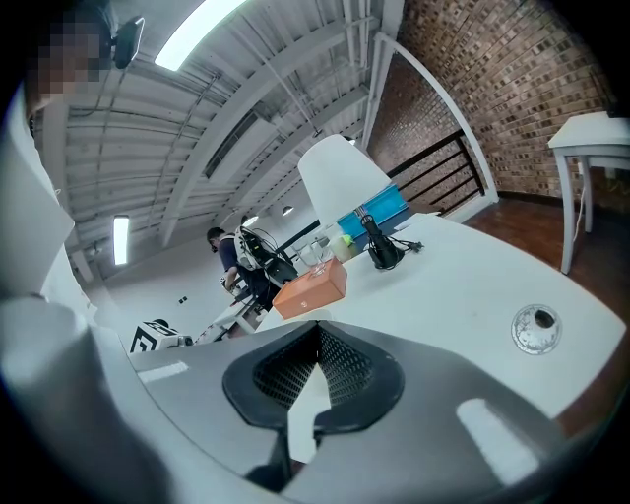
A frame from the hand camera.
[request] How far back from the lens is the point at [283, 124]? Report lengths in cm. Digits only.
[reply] 255
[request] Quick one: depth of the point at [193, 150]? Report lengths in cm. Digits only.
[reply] 161
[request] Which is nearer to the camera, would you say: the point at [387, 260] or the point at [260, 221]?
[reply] point at [387, 260]
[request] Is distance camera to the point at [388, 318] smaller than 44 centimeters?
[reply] Yes
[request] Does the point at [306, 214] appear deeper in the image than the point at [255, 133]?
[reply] Yes
